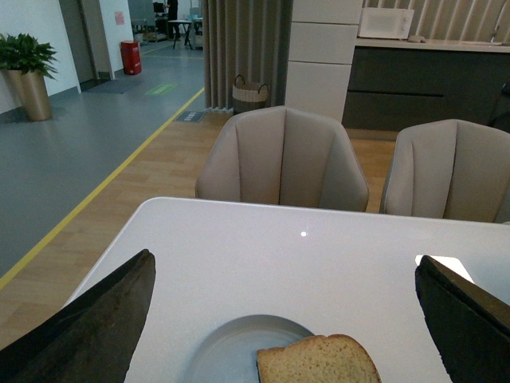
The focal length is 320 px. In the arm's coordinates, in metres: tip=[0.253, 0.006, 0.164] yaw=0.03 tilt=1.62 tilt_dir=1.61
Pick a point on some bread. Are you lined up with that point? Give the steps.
Bread: pixel (319, 364)
Going straight down, the gripper lands: below the image
Offset right in the image ≈ 0.082 m
Offset up in the image ≈ 0.177 m
Image right, in the arm's axes = (cos(yaw), sin(yaw)) = (cos(0.03), sin(0.03)) = (1.000, 0.030)
Image up, in the arm's axes = (-sin(yaw), cos(yaw)) = (-0.030, 1.000)
Move = offset right · image right + offset up · image up = 0.082 · (1.000, 0.030) + 0.177 · (-0.030, 1.000) = (0.077, 0.179) m
Goal = tip + move = (0.253, 0.006) + (0.077, 0.179) = (0.330, 0.185) m
Distance to move = √(0.077² + 0.179²) = 0.195 m
Lined up (within 0.02 m)? 0.195 ≥ 0.02, so no
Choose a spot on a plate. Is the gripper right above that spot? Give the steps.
Plate: pixel (231, 350)
Going straight down, the gripper lands: below the image
Offset right in the image ≈ -0.030 m
Offset up in the image ≈ 0.218 m
Image right, in the arm's axes = (cos(yaw), sin(yaw)) = (cos(0.03), sin(0.03)) = (1.000, 0.030)
Image up, in the arm's axes = (-sin(yaw), cos(yaw)) = (-0.030, 1.000)
Move = offset right · image right + offset up · image up = -0.030 · (1.000, 0.030) + 0.218 · (-0.030, 1.000) = (-0.037, 0.217) m
Goal = tip + move = (0.253, 0.006) + (-0.037, 0.217) = (0.216, 0.223) m
Distance to move = √((-0.037)² + 0.217²) = 0.220 m
Lined up (within 0.02 m)? 0.220 ≥ 0.02, so no
